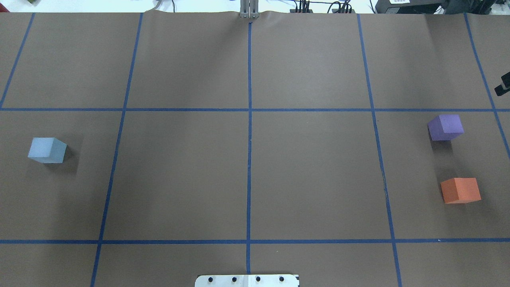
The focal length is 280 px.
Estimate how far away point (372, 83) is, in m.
0.938
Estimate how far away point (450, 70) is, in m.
0.969
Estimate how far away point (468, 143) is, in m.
0.864
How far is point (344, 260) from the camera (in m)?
0.744
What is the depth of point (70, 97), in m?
0.905
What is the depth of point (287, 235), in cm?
76.7
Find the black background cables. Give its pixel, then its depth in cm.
(304, 4), 113.1 cm
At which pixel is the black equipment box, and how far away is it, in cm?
(473, 6), 114.8 cm
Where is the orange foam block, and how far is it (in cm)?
(454, 190), 76.1 cm
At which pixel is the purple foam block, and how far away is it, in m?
(442, 127), 0.820 m
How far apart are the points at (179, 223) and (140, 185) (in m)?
0.162
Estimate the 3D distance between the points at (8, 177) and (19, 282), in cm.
29.4
